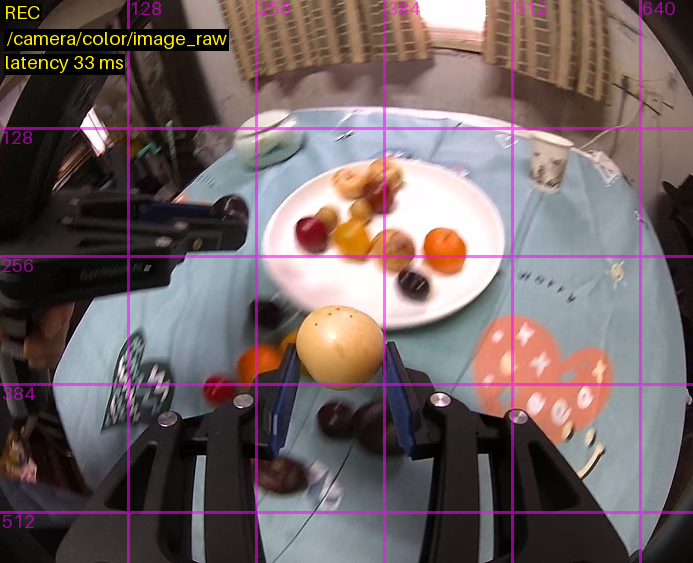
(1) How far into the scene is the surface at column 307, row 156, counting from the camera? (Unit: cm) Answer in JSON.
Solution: {"answer_cm": 44}
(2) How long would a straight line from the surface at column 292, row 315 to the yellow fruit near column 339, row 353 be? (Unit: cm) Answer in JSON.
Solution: {"answer_cm": 16}
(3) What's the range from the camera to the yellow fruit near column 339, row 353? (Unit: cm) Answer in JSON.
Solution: {"answer_cm": 10}
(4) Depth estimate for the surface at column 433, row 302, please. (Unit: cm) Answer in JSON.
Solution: {"answer_cm": 22}
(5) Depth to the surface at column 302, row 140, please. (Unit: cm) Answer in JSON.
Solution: {"answer_cm": 48}
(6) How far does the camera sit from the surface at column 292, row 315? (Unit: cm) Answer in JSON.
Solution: {"answer_cm": 25}
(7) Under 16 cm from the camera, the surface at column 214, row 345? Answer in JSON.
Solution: {"answer": false}
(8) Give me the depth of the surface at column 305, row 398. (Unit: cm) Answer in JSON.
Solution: {"answer_cm": 21}
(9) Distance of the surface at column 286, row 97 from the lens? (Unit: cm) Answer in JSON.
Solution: {"answer_cm": 105}
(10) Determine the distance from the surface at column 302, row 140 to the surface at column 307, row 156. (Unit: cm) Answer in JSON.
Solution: {"answer_cm": 7}
